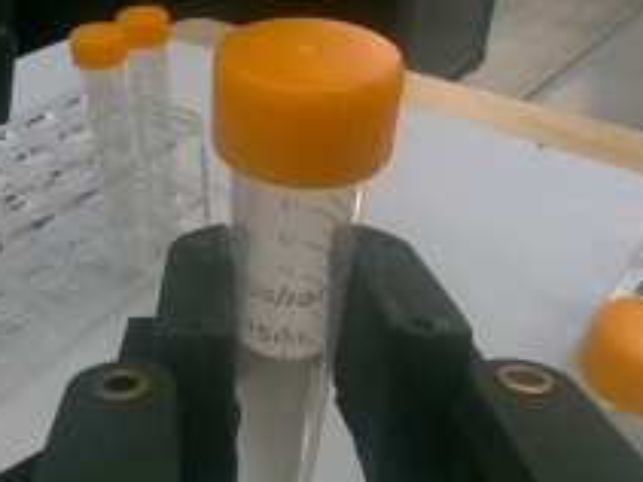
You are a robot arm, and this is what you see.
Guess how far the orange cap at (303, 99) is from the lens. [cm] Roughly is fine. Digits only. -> 6
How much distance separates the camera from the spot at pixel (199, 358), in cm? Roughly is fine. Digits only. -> 7
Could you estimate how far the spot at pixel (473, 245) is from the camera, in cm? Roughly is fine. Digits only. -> 35
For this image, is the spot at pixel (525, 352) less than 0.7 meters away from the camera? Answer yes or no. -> yes
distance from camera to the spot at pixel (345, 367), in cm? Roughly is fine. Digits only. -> 9
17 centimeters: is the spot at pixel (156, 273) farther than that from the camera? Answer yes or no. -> yes
